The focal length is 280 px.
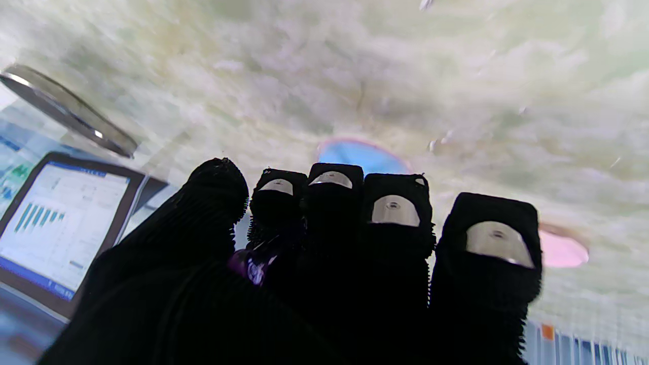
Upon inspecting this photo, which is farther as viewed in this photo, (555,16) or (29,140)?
(29,140)

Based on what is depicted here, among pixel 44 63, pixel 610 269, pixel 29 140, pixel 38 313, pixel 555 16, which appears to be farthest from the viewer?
pixel 29 140

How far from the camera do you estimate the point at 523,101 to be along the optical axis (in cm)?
13.3

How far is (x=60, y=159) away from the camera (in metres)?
0.809

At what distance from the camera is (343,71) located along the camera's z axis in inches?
6.26

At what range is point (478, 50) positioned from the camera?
0.397 ft

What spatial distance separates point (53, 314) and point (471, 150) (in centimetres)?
87.0

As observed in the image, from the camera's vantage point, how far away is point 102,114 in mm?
373

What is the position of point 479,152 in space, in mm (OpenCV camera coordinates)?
(100, -18, 174)

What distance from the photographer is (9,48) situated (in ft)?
0.992

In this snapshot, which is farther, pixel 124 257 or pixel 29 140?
pixel 29 140

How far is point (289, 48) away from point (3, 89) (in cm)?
61.9

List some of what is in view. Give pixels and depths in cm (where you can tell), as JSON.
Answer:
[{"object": "blue filter paper disc", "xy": [362, 154], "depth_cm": 22.2}, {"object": "pink disc", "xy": [561, 250], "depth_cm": 22.9}, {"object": "dish", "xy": [66, 116]}]

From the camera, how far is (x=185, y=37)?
18.4cm

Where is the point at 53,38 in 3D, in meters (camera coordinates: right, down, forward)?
(-0.247, -0.132, 0.250)

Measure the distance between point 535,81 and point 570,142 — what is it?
46 mm

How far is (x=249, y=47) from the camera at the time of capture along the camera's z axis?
0.170m

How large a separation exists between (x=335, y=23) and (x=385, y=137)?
0.279ft
